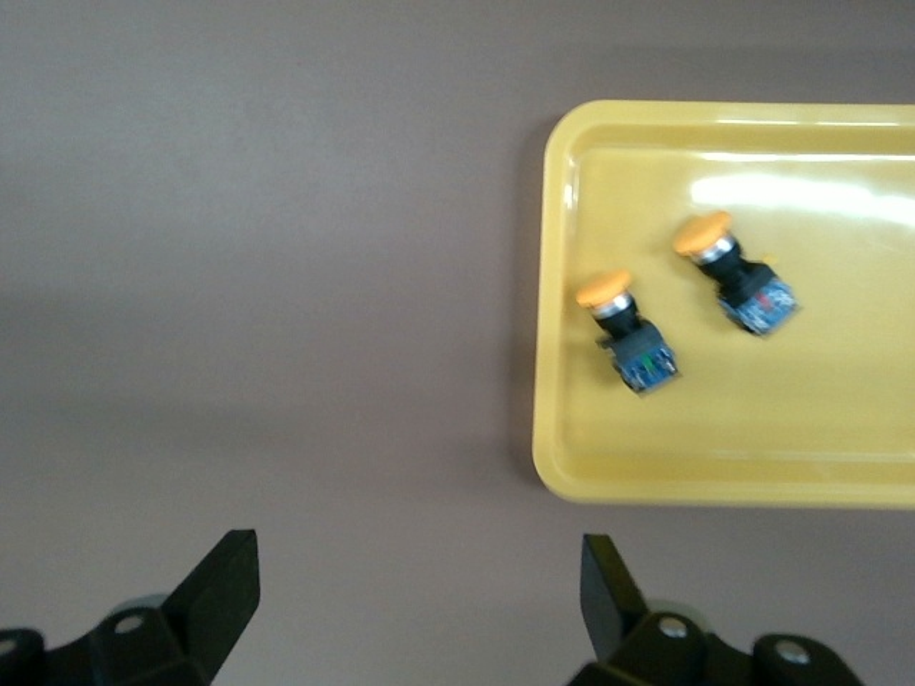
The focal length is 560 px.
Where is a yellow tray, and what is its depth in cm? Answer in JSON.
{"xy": [798, 415], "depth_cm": 40.4}
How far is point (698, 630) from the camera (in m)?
0.104
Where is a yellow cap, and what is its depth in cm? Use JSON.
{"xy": [704, 232], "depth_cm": 35.4}
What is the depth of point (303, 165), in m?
0.372
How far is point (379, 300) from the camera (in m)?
0.389
